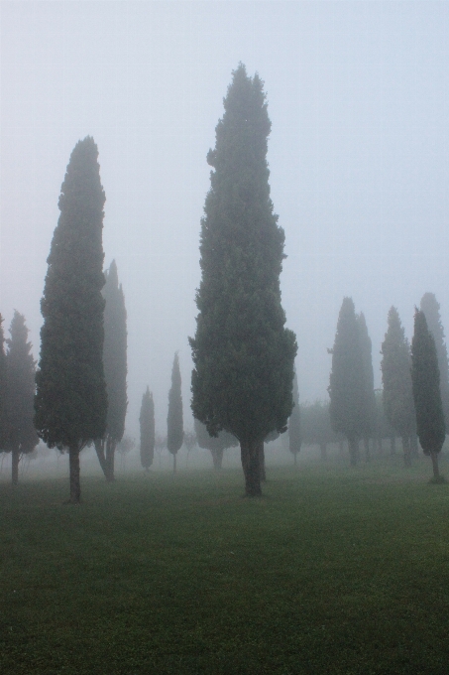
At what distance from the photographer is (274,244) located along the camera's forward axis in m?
21.9

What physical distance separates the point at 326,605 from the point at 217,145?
68.9 ft

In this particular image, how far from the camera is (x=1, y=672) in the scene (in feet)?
18.5

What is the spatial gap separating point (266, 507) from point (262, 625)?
967cm

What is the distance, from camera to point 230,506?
16.7 m

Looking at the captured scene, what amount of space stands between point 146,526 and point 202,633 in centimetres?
744

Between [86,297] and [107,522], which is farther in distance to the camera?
[86,297]

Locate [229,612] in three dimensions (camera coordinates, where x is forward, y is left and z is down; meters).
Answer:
(7.04, -0.07, 4.10)

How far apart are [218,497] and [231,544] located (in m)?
8.87

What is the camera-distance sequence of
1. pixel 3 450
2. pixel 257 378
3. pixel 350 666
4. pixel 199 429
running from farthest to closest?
pixel 199 429 > pixel 3 450 > pixel 257 378 > pixel 350 666

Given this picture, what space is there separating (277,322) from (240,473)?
21.3 meters

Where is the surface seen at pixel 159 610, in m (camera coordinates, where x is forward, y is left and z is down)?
(7.17, 0.99, 4.15)

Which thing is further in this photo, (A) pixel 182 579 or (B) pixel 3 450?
(B) pixel 3 450

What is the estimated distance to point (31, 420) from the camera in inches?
1394

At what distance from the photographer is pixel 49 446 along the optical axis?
1975cm

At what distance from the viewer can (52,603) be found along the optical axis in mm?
7656

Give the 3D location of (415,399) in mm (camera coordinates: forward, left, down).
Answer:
(26094, -10571, 3423)

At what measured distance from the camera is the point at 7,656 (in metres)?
5.97

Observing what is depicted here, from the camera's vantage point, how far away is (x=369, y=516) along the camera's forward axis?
44.3 feet

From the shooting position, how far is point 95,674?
5.59 metres

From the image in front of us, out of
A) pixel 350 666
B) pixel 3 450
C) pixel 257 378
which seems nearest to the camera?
pixel 350 666

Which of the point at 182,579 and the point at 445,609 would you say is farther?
the point at 182,579

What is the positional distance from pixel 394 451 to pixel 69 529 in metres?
45.0
